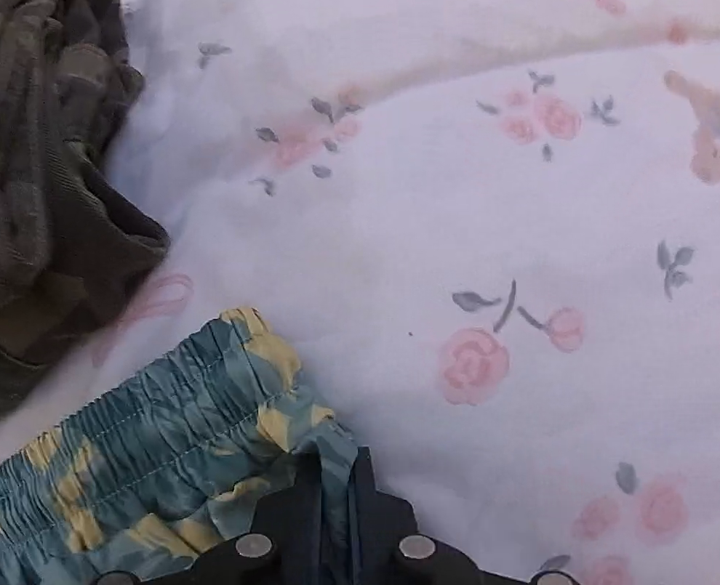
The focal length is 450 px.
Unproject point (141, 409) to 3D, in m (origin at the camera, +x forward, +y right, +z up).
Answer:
(0.109, -0.059, -0.031)

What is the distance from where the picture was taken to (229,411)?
10.8cm

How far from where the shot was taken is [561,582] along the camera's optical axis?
0.196 feet

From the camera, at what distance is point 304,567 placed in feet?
0.217

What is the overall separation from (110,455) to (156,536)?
0.026 metres

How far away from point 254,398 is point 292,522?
1.48 inches

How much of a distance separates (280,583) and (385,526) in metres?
0.025

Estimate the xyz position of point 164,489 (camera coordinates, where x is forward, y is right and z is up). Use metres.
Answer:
(0.103, -0.052, -0.051)

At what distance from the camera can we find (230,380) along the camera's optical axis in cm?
10.9

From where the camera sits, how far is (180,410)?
10.8cm

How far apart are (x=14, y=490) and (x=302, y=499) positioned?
10.4 cm

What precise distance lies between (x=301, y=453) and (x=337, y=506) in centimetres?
1.6

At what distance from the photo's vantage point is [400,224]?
15.3 centimetres

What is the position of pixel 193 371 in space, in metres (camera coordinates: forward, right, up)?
(0.112, -0.044, -0.020)

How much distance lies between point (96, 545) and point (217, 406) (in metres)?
0.059

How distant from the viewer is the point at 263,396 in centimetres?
10.9

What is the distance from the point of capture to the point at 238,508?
0.101 meters

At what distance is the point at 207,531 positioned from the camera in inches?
3.96
